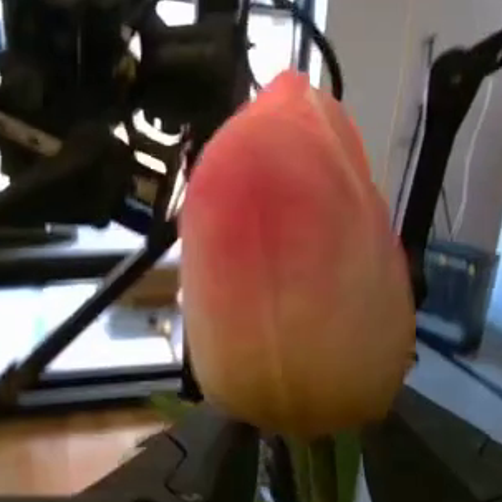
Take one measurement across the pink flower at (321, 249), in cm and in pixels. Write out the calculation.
Actual span ~ 3.3 cm
Edges: (181, 273), (397, 237)
Apparent span = sqrt((397 - 181)**2 + (273 - 237)**2) = 219 px
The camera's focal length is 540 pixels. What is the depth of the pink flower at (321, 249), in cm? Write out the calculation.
Distance = focal length * actual span / apparent span = 540 * 3.3 / 219 = 8.1 cm
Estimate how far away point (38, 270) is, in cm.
95.9
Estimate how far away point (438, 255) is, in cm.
347.7
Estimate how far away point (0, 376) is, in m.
0.593
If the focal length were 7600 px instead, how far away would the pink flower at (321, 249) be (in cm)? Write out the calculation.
Distance = focal length * actual span / apparent span = 7600 * 3.3 / 219 = 114.5 cm
